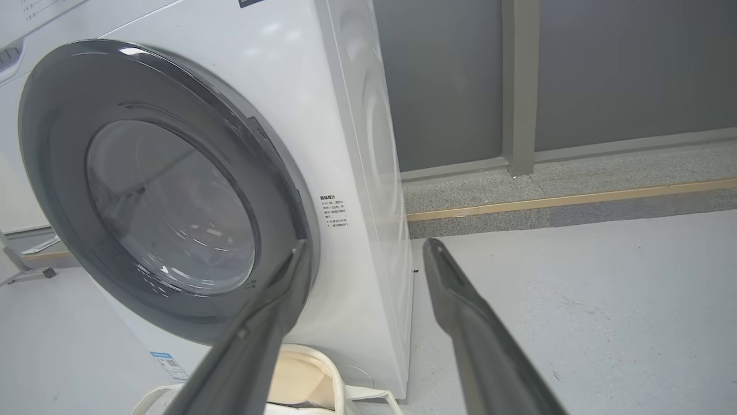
Who is nearer to the camera, the post at column 517, row 87 or pixel column 259, row 232? -> pixel column 259, row 232
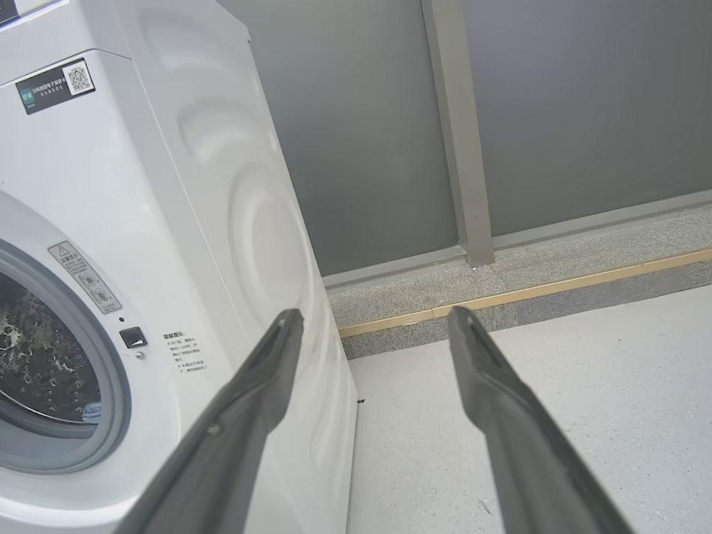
Who is nearer to the camera, the post at column 460, row 133 or pixel column 168, row 340? -> pixel column 168, row 340
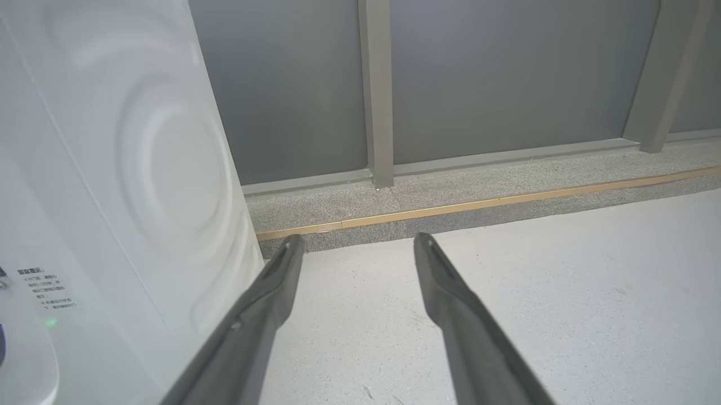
Who is nearer to the camera, pixel column 505, row 165 or pixel column 350, row 63? -> pixel column 350, row 63
